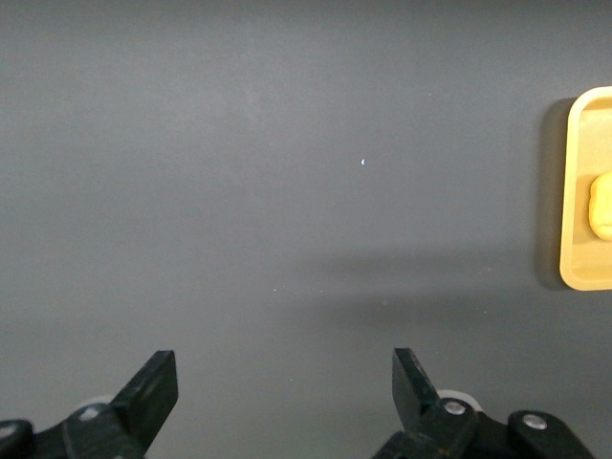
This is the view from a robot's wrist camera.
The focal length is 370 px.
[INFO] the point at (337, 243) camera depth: 0.528 meters
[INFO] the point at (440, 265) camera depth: 0.530 meters
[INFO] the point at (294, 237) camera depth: 0.527 meters
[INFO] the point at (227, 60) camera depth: 0.486 meters
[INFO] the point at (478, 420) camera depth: 0.102 meters
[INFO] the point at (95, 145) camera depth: 0.509 meters
